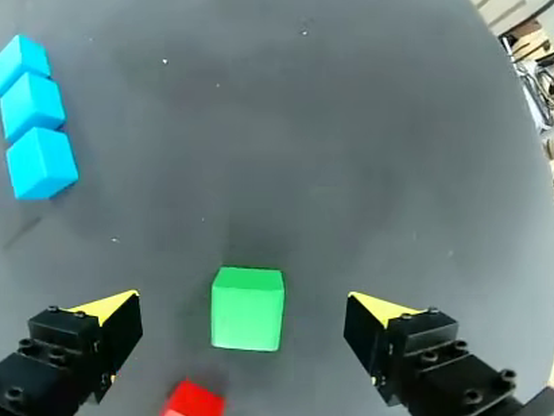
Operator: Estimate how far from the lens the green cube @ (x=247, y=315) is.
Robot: Roughly 11.2cm.
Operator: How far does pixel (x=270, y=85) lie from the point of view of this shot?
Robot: Maybe 13.3cm.
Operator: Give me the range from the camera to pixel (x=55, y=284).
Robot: Looks like 13.7cm.
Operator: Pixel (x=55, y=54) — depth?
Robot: Its depth is about 12.5cm.
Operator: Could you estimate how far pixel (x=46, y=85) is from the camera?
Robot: About 11.4cm.
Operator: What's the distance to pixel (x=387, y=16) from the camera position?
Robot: It's roughly 13.1cm from the lens.
